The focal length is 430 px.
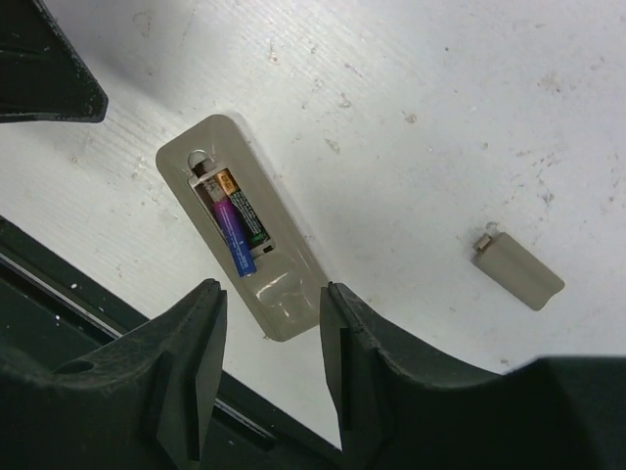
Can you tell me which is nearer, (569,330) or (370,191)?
(370,191)

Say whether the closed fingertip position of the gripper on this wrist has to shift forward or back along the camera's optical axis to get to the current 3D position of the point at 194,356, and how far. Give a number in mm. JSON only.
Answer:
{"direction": "back", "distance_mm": 56}

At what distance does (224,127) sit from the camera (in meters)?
0.22

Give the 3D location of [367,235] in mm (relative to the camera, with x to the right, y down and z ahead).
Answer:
(31, 0, 254)

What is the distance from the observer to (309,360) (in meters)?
0.28

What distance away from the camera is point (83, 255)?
0.25m

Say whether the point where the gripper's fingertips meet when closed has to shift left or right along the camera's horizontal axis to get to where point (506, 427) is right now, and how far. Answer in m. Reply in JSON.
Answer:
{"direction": "right", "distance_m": 0.032}

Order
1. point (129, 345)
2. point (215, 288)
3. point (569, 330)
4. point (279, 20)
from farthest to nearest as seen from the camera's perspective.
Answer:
1. point (569, 330)
2. point (279, 20)
3. point (215, 288)
4. point (129, 345)

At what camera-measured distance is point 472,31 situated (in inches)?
8.91

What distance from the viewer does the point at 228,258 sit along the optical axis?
0.24 metres

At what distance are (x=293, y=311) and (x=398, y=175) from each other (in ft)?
0.32

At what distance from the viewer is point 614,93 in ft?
0.77

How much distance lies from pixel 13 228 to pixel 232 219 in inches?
5.77

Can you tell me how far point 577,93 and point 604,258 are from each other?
9.7cm

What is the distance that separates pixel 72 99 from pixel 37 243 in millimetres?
130

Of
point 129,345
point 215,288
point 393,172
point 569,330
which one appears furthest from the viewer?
point 569,330

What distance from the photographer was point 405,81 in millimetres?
232

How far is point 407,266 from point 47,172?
0.730 ft

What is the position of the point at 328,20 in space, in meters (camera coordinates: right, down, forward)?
(0.008, -0.113, 0.223)

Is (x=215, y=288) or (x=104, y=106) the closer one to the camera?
(x=215, y=288)

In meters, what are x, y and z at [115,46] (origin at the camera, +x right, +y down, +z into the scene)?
(-0.108, -0.103, 0.224)

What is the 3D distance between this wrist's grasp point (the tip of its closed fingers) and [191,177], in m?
0.10

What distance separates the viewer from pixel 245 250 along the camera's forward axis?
0.23 metres

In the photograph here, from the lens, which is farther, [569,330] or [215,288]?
[569,330]

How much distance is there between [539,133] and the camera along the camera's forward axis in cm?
24.0

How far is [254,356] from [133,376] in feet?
0.72

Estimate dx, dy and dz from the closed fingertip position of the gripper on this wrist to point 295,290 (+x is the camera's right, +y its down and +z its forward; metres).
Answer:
(0.005, 0.013, 0.091)
